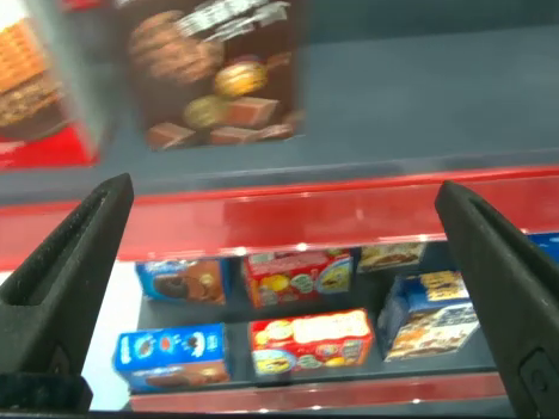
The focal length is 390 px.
farther item, the point at (345,364) vs the point at (232,102) - The point at (345,364).
the point at (38,259) depth estimate - 8cm.
est. distance the point at (459,393) to the point at (282,197) - 45cm.
the point at (459,393) z distance from camera - 51cm.
measured distance the point at (216,328) to the point at (397,316) - 20cm.
deeper of the point at (282,197) and the point at (397,316) - The point at (397,316).
the point at (216,328) camera depth - 44cm.
